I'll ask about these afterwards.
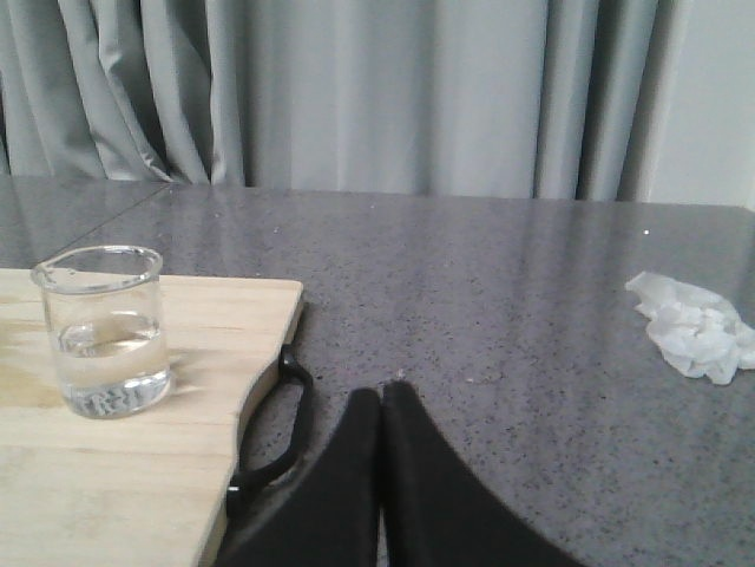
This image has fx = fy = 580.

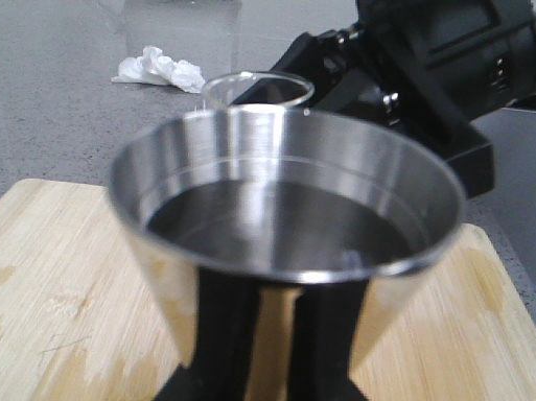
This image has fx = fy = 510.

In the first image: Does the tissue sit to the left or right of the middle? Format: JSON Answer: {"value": "right"}
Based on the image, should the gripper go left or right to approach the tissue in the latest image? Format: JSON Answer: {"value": "left"}
